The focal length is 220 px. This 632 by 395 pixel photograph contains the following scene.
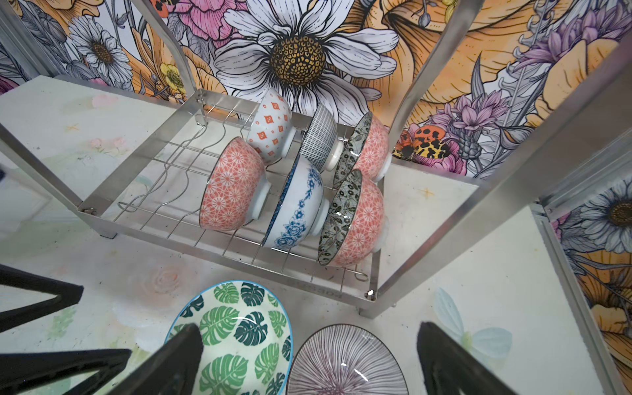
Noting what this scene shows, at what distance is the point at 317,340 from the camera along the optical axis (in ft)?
0.739

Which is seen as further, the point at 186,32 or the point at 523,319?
the point at 186,32

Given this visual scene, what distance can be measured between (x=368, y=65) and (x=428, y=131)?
0.171 m

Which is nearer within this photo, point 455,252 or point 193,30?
point 455,252

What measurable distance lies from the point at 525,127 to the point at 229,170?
501 millimetres

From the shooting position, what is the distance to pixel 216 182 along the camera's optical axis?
0.230 metres

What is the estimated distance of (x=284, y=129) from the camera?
1.060 feet

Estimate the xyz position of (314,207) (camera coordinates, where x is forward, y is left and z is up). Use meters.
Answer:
(0.239, -0.005, 0.002)

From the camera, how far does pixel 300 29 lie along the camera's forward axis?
36.1cm

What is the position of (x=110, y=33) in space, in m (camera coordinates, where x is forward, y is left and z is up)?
(0.451, 0.406, 0.336)

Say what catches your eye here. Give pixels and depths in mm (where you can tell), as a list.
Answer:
- pink floral bowl (232,184): 236 mm
- blue-white floral bowl (297,205): 227 mm
- grey grid bowl (319,137): 302 mm
- dish rack (164,234)

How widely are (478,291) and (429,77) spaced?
289 mm

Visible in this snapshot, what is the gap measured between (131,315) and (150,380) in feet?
0.903

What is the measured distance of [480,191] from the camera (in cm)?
11.7

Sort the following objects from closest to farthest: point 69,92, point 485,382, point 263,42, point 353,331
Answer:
1. point 485,382
2. point 353,331
3. point 263,42
4. point 69,92

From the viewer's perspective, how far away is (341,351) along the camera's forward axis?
0.240 m

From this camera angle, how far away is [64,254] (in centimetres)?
30.0

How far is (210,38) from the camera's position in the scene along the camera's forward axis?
40.8 cm
